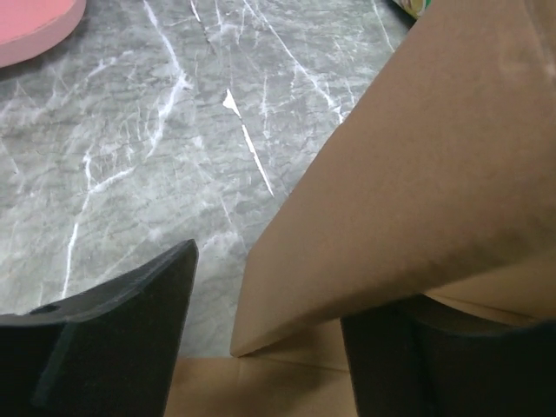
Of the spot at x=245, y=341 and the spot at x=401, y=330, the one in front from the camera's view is the spot at x=401, y=330.
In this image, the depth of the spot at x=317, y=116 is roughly 11.4 inches.
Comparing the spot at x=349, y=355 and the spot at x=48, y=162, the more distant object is the spot at x=48, y=162.
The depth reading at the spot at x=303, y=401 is 6.8 inches.
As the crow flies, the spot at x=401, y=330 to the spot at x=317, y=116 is 9.5 inches.
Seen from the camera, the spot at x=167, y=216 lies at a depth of 8.1 inches.
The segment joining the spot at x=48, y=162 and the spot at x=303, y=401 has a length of 7.7 inches.
